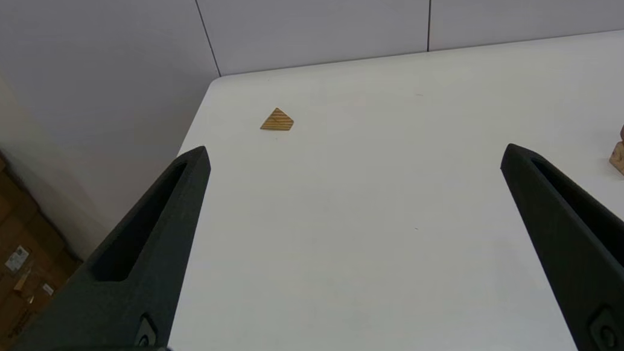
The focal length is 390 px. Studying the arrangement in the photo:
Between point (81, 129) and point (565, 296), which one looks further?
point (81, 129)

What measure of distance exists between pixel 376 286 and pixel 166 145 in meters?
0.665

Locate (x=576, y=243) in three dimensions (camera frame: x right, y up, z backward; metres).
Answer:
(0.060, -0.016, -0.084)

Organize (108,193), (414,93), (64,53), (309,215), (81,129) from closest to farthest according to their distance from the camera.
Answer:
1. (309,215)
2. (414,93)
3. (64,53)
4. (81,129)
5. (108,193)

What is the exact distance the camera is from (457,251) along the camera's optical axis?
378mm

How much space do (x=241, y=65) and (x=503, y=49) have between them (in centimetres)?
48.5

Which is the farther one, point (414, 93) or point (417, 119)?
point (414, 93)

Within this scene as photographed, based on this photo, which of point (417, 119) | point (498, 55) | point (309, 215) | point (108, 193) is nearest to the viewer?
point (309, 215)

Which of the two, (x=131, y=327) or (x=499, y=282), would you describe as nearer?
(x=131, y=327)

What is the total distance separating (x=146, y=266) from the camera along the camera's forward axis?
79mm

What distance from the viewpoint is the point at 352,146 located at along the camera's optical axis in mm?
530

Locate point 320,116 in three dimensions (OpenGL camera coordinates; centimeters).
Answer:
(1.4, 9.0, -59.8)

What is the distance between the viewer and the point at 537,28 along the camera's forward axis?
687 millimetres

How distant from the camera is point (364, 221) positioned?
16.74 inches

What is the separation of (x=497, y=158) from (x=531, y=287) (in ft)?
0.608

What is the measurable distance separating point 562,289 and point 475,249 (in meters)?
0.307

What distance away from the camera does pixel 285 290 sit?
1.224ft

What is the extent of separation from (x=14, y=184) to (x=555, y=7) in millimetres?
1268

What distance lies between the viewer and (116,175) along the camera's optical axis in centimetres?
94.2

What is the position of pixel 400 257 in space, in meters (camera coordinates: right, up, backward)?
(0.088, -0.081, -0.383)

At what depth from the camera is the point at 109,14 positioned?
2.279 feet

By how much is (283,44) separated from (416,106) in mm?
287

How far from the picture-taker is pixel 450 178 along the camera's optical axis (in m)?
0.455
